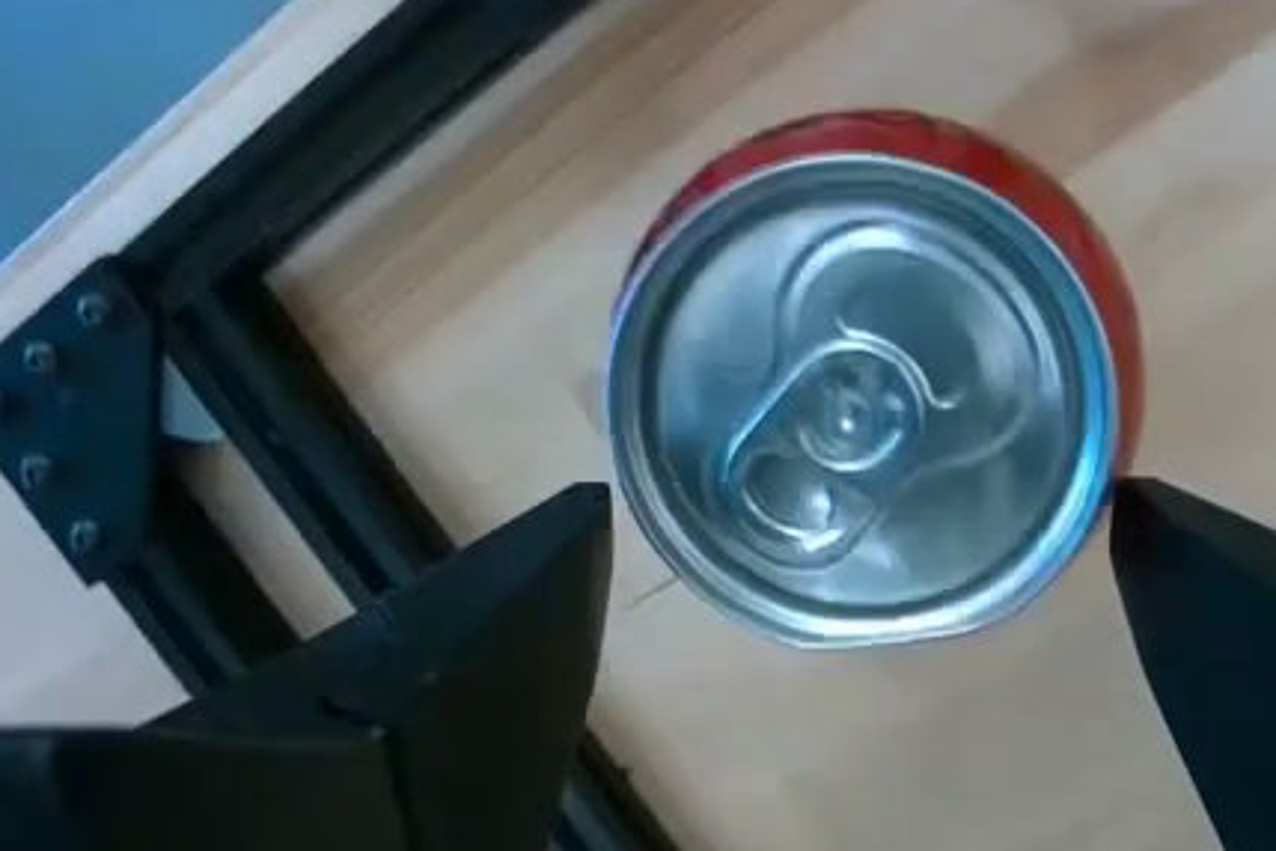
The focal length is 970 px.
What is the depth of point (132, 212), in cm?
23.1
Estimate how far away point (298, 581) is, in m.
0.245
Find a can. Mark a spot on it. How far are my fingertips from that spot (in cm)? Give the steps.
Where the fingertips would meet: pixel (872, 528), depth ≈ 11.0 cm
Can: pixel (872, 379), depth ≈ 10.7 cm
Ahead = object depth - fingertip depth = 10.7 - 11.0 = -0.3 cm
Right of the fingertips ≈ 0.0 cm
Down from the fingertips ≈ -1.7 cm
Straight-line distance = √(ahead² + right² + down²) = √((-0.3)² + 0.0² + (-1.7)²) = 1.7 cm
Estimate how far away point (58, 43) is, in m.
1.134
